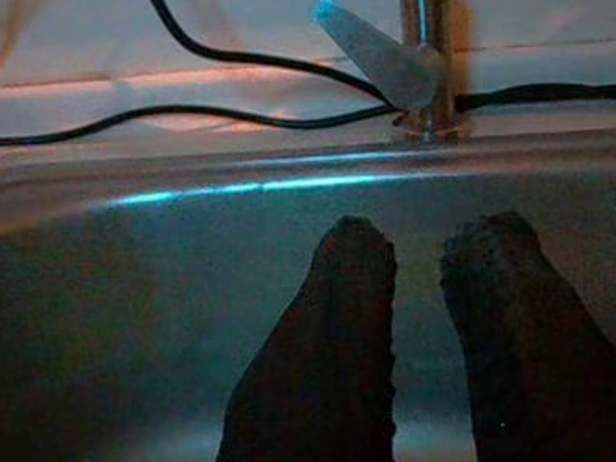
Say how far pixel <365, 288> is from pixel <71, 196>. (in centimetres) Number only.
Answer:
29.2
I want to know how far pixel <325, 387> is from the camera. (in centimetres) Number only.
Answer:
6.7
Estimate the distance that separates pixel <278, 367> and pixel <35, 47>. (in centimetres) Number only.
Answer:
41.8
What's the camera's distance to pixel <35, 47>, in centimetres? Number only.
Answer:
42.8
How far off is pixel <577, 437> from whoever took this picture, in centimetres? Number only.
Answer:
6.0
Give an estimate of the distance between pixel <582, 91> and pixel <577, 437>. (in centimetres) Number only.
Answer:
34.8
